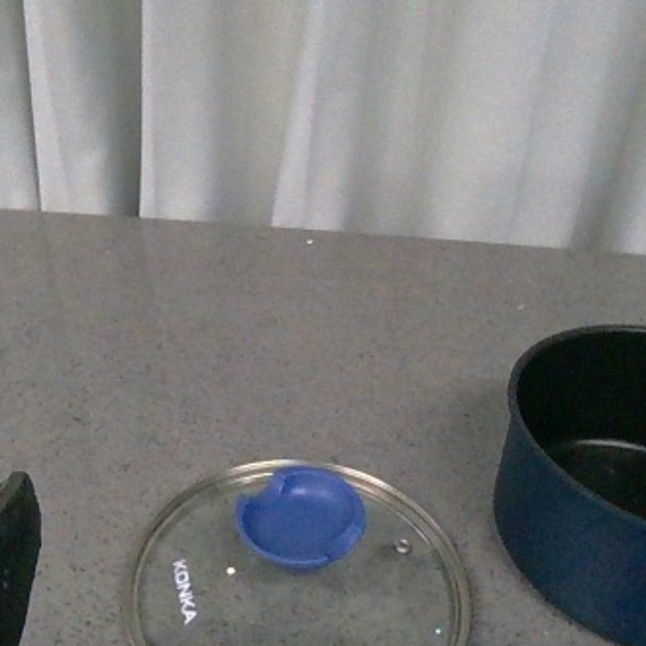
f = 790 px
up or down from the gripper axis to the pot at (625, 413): down
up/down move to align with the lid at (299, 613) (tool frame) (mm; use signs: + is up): -231
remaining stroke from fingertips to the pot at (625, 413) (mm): 307
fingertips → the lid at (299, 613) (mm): 294
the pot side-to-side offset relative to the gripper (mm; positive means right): +204
